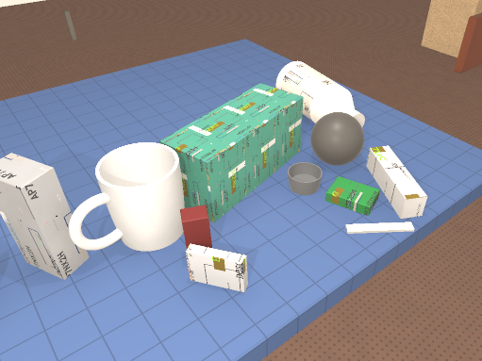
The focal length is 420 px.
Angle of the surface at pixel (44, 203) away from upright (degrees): 0
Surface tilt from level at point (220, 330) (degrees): 0
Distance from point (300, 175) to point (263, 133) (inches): 3.0
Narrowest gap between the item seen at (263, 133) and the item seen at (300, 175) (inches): 0.9
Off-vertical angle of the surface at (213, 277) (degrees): 0
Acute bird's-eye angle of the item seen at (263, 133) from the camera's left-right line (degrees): 51
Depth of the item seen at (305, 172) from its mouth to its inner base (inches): 0.6
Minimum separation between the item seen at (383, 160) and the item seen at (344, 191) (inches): 0.4
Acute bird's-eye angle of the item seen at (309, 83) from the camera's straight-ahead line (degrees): 25
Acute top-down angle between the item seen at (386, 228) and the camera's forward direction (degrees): 88
